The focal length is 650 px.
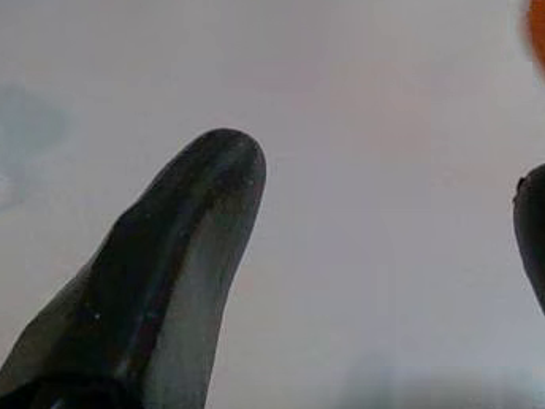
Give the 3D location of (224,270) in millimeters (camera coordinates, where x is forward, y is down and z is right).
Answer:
(93, 9, -7)

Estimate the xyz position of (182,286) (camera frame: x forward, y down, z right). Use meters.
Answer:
(0.070, 0.008, -0.009)

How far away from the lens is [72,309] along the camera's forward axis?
67mm

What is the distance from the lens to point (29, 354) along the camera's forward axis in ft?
0.216

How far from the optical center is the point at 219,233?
86 millimetres

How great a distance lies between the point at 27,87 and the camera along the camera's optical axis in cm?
40.0

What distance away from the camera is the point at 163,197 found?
0.081m

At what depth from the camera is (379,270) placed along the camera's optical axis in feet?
0.909

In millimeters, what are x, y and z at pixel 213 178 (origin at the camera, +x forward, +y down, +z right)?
(87, -4, -8)

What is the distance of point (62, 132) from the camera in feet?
1.178

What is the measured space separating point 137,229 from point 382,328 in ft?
0.629

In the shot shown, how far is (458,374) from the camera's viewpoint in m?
0.236

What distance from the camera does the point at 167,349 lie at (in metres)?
0.066
